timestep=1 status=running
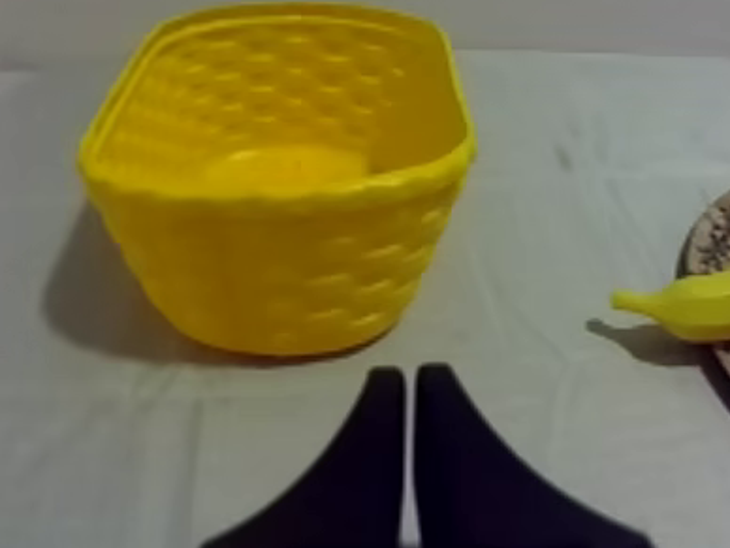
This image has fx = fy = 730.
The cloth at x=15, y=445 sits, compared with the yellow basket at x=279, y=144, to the left in the photo.
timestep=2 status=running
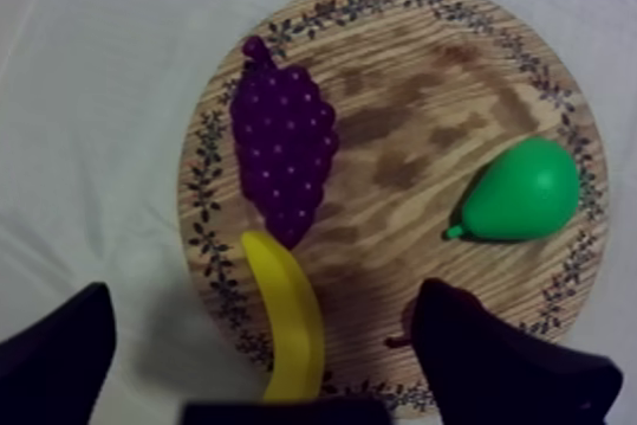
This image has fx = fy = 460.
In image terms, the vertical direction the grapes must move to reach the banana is down.
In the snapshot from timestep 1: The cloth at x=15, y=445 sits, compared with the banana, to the left in the photo.
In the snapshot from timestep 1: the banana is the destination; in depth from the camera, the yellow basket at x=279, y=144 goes closer
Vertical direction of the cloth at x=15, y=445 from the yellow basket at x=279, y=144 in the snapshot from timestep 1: down
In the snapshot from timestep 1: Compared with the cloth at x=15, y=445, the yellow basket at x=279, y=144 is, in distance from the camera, farther.
